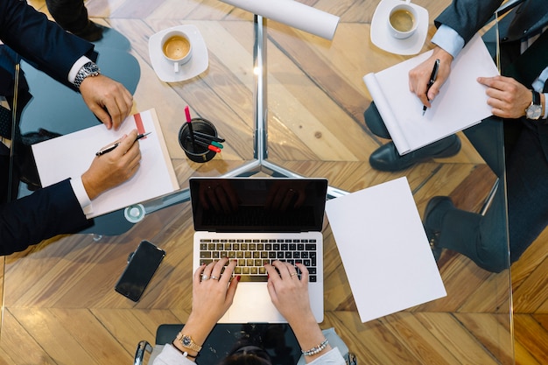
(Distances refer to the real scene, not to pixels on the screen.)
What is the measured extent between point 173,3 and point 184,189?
565 millimetres

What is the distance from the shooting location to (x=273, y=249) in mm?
1150

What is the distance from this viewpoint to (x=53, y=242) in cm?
119

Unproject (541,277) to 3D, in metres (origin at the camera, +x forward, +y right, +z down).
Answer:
(1.76, 1.08, 0.39)

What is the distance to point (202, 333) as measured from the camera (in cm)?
108

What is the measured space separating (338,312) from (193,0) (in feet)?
3.24

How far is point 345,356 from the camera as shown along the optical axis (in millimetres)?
1122

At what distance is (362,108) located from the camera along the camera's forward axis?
1.26 m

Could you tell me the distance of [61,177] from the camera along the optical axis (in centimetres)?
118

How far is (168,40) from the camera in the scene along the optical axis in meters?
1.22

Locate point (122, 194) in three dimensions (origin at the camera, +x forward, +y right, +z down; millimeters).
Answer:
(1174, -410, 33)

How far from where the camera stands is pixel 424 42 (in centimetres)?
126

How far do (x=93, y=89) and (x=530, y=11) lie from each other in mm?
1327

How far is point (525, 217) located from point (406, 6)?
2.53 ft

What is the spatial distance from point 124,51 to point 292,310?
88 cm

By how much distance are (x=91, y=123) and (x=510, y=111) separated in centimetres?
117

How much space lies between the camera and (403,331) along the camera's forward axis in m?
1.18

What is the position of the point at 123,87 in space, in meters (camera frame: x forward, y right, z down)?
(1.24, -0.43, -0.27)
